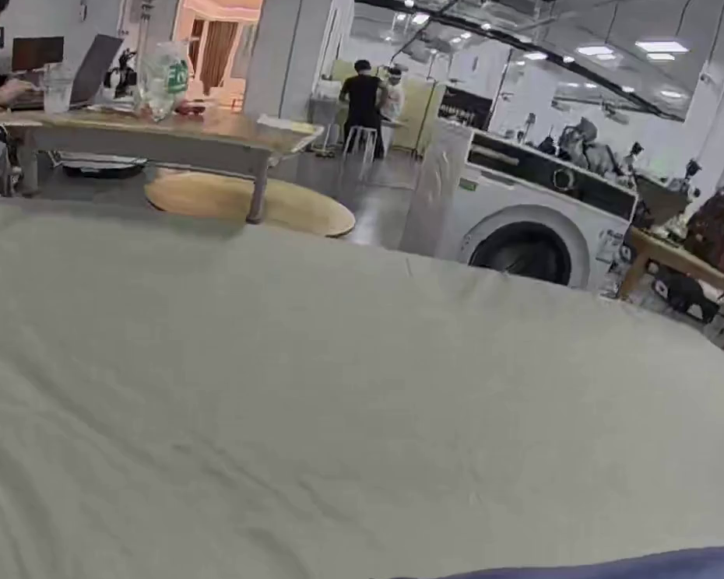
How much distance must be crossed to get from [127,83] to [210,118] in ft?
8.452

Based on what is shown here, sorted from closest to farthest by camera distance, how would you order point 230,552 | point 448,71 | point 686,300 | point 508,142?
point 230,552
point 508,142
point 686,300
point 448,71

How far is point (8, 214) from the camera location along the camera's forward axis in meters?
0.718

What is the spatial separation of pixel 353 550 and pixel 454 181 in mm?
1118

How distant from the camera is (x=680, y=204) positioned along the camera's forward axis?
1.574 meters

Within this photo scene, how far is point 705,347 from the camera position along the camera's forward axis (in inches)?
38.41

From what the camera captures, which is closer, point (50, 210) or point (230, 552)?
point (230, 552)

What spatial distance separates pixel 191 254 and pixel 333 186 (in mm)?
3662

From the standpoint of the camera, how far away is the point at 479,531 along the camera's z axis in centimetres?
31.1

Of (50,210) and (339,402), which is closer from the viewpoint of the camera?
(339,402)

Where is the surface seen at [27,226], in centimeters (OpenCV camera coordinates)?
(-60.9, -15.2, 67.6)

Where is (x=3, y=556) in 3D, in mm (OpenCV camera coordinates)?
(-242, 158, 191)

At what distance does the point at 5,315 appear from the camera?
0.422 m

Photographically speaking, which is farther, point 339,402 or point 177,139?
point 177,139

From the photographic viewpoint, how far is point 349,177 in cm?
481.1

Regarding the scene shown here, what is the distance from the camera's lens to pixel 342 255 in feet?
2.760

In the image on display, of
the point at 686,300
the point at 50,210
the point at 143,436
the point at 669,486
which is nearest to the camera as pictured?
the point at 143,436

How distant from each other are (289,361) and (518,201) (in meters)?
0.986

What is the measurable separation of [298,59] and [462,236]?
5163 mm

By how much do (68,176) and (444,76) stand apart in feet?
19.851

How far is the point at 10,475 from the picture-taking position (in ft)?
0.813

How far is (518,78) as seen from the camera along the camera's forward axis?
6954mm

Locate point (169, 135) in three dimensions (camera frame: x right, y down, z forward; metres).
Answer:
(-0.398, -0.342, 0.863)
